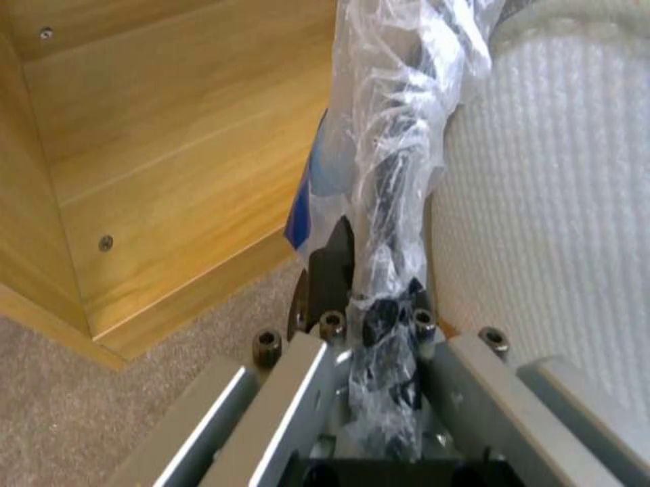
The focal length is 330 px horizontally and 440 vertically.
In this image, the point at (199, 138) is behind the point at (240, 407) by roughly 31.7 centimetres.
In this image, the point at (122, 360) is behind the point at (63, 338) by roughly 9.5 centimetres.
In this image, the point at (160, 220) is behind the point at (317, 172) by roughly 20.5 centimetres.
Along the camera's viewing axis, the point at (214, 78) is 43.6 centimetres out.
